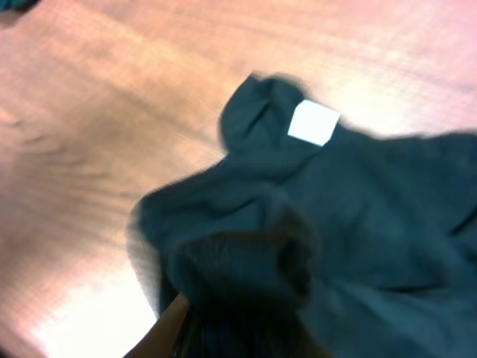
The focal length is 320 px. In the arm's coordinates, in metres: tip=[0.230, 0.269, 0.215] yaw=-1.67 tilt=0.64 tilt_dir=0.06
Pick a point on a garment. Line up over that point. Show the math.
Garment: at (383, 254)
Where the gripper would land: (256, 259)
Error right in the image: about 0.114 m
Error up in the image: about 0.007 m
Image right, in the arm's axes = (cos(yaw), sin(yaw)) = (cos(-1.67), sin(-1.67)) = (-0.099, -0.995)
Image up, in the arm's axes = (-sin(yaw), cos(yaw)) = (0.995, -0.099)
Move = error right * image right + error up * image up = 0.114 * (-0.099, -0.995) + 0.007 * (0.995, -0.099) = (-0.004, -0.114) m
Goal = tip + move = (0.230, 0.269) + (-0.004, -0.114) = (0.226, 0.155) m
Distance to move = sqrt((-0.004)^2 + (-0.114)^2) = 0.114 m
Lined up before the move (within 0.02 m)? 0.114 >= 0.02, so no
